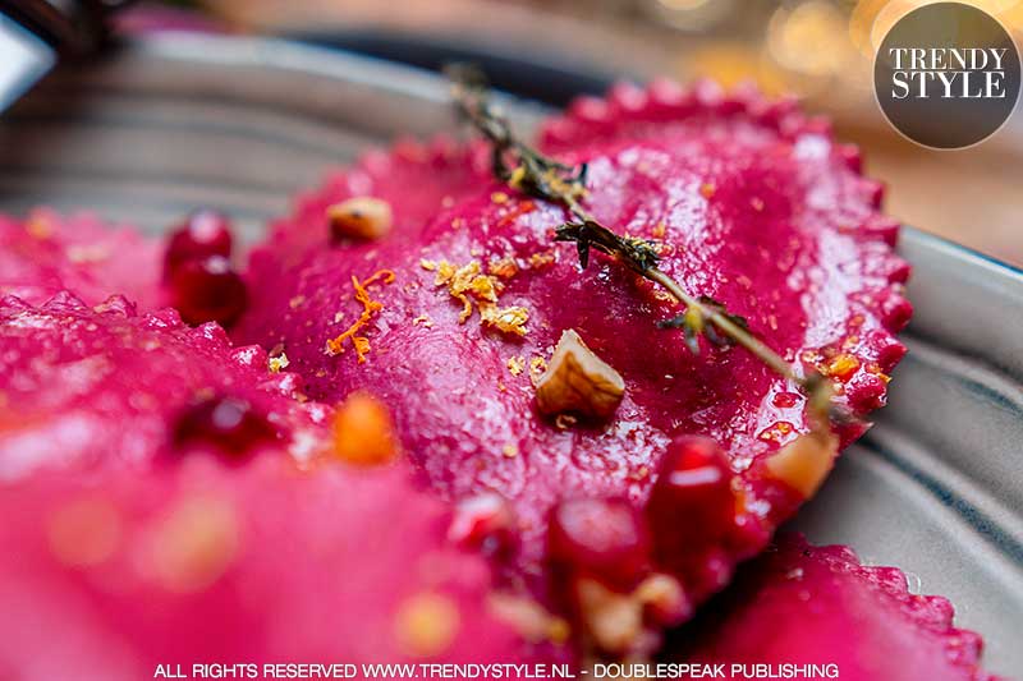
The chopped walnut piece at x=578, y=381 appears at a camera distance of 10 centimeters.
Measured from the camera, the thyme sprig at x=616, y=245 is 11 centimeters away.
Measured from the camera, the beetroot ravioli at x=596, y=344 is 11 centimeters away.
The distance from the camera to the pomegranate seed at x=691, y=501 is 9 centimeters.
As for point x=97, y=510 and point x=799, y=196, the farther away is point x=799, y=196.
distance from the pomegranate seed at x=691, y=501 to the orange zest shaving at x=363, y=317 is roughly 4 centimeters
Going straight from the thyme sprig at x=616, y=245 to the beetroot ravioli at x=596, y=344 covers 1 centimeter.
